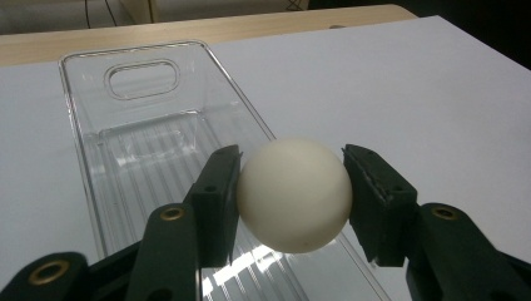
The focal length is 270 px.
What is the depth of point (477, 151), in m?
0.310
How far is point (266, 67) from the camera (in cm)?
33.9
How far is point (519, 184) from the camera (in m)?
0.286
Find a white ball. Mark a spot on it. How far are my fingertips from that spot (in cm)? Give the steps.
Where the fingertips would meet: pixel (288, 168), depth ≈ 11.4 cm
White ball: pixel (293, 195), depth ≈ 6.9 cm
Forward = object depth - fingertip depth = 6.9 - 11.4 = -4.5 cm
Right of the fingertips ≈ -0.2 cm
Down from the fingertips ≈ 0.4 cm
Distance = √(forward² + right² + down²) = √((-4.5)² + (-0.2)² + 0.4²) = 4.5 cm
